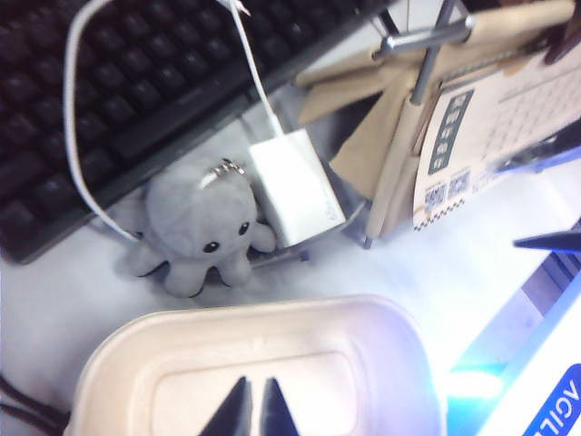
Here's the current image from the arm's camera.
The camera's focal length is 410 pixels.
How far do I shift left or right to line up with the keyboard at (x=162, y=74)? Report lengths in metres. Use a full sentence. With respect to the gripper tips, the lateral displacement of the keyboard at (x=162, y=74) is 0.076 m to the left.
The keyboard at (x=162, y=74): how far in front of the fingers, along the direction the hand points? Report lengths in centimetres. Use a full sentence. In the pointing direction, the distance still to close between the jaws and the keyboard at (x=162, y=74) is 19.9 cm.
